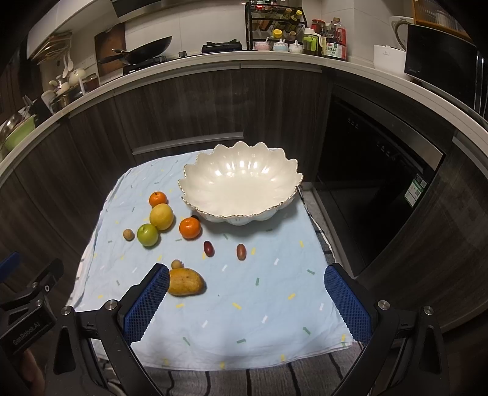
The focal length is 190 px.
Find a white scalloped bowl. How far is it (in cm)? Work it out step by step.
Pixel: (238, 185)
Opposite edges: (182, 195), (296, 169)
Apparent span = sqrt((296 - 182)^2 + (195 - 169)^2) = 117 px
Real span: about 27.5 cm
Distance = focal length * real span / apparent span = 190 * 27.5 / 117 = 44.7 cm
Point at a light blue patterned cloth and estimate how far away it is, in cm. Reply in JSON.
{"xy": [267, 309], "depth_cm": 27.8}
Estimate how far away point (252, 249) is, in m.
0.364
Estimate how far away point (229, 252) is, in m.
0.361
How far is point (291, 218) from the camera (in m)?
0.407
